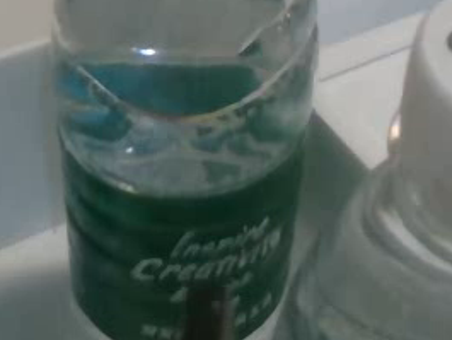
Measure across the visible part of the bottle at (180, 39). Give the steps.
Physical size ≈ 5.7 cm
Opposite edges: (53, 39), (316, 39)
Size in pixels = 316 − 53 = 263 px
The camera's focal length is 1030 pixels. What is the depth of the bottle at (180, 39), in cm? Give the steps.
Distance = focal length × physical size ÷ size in pixels = 1030 × 5.7 ÷ 263 = 22.3 cm
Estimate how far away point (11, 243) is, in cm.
33.0
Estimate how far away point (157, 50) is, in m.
0.208
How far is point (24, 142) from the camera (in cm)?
30.7
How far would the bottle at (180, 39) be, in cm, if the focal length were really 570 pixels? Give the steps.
Distance = focal length × physical size ÷ size in pixels = 570 × 5.7 ÷ 263 = 12.4 cm
